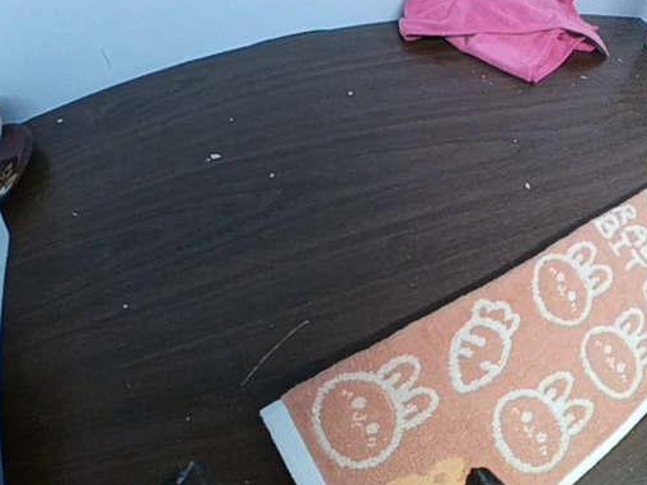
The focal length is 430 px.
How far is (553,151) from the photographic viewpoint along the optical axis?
334mm

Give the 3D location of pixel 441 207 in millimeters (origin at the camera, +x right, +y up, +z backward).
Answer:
(85, 26, -300)

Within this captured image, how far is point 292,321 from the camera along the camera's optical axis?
253 millimetres

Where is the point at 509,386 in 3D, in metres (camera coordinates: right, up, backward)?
(0.106, -0.081, -0.218)

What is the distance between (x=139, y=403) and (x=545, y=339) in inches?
9.78

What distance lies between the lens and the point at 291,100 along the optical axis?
37.8 cm

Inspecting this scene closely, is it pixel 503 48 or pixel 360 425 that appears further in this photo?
pixel 503 48

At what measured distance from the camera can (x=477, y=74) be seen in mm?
401

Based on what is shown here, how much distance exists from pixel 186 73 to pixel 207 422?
0.358 meters

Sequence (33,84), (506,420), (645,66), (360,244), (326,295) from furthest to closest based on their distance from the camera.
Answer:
(645,66) > (33,84) > (360,244) > (326,295) > (506,420)

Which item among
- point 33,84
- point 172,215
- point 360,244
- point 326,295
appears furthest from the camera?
point 33,84

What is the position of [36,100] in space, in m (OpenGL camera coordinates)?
(-0.327, 0.168, -0.397)

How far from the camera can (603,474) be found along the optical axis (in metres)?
0.186

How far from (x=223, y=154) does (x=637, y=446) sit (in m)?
0.369

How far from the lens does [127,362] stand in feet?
0.788

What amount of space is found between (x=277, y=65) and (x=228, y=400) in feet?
1.090

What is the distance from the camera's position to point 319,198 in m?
0.308

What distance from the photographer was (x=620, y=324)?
0.232m

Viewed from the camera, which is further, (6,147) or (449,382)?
(6,147)

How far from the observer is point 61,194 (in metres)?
0.328

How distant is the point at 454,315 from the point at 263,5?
0.376 metres

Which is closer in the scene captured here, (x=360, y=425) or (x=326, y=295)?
(x=360, y=425)

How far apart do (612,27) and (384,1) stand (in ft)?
1.249
